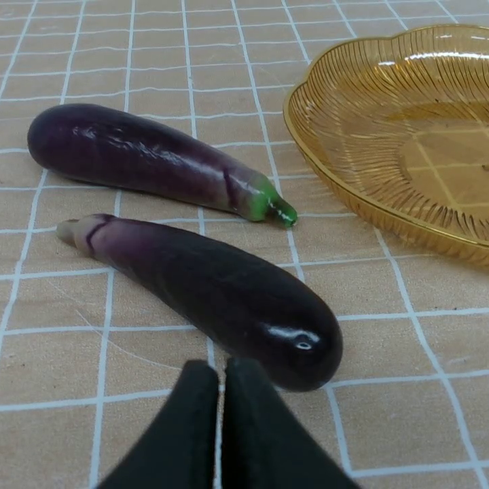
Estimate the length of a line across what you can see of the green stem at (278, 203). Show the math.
True size ≈ 2.1 cm
Opposite edges: (254, 198), (292, 206)
Apparent size = sqrt((292 - 254)^2 + (206 - 198)^2) = 39 px
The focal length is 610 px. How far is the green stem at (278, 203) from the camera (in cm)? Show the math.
Distance from the camera = focal length * true size / apparent size = 610 * 2.1 / 39 = 32.8 cm
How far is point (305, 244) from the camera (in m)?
0.329
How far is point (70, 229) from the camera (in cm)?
32.7
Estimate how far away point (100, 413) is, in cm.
25.4
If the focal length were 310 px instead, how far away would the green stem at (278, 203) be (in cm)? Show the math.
Distance from the camera = focal length * true size / apparent size = 310 * 2.1 / 39 = 16.7 cm
